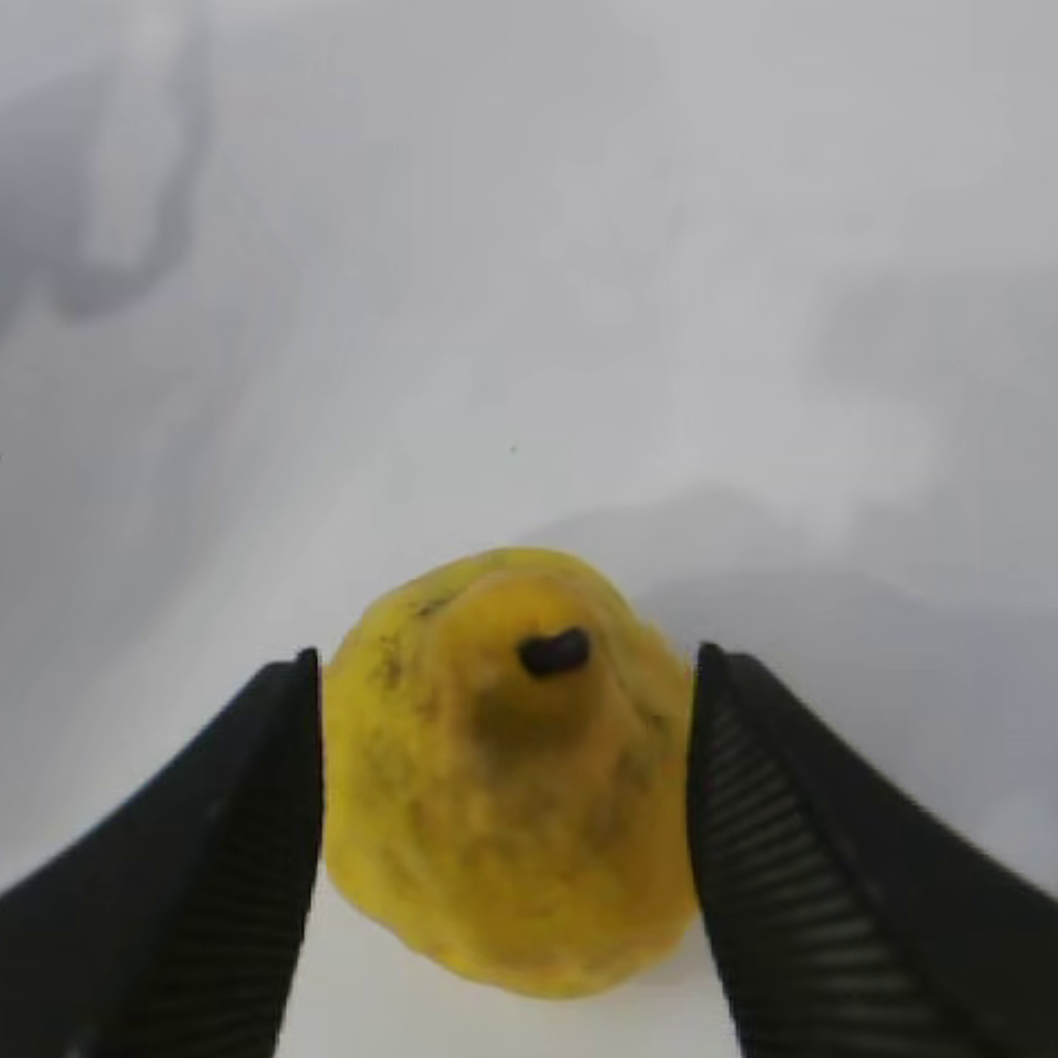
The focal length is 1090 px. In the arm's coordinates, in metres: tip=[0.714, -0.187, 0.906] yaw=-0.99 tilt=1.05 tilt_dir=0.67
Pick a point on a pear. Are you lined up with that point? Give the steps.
Pear: at (511, 783)
Going straight down, the gripper lands at: (533, 832)
Gap right in the picture ~ -0.003 m
Gap up in the picture ~ 0.005 m
Picture right, in the arm's axes = (cos(yaw), sin(yaw)) = (cos(-0.99), sin(-0.99)) = (0.549, -0.836)
Picture up, in the arm's axes = (-sin(yaw), cos(yaw)) = (0.836, 0.549)
Move = gap right * picture right + gap up * picture up = -0.003 * (0.549, -0.836) + 0.005 * (0.836, 0.549) = (0.003, 0.005) m
New position = tip + move = (0.714, -0.187) + (0.003, 0.005) = (0.717, -0.182) m
Distance to move = sqrt(0.003**2 + 0.005**2) = 0.006 m
Lined up (within 0.02 m)? 0.006 < 0.02, so yes
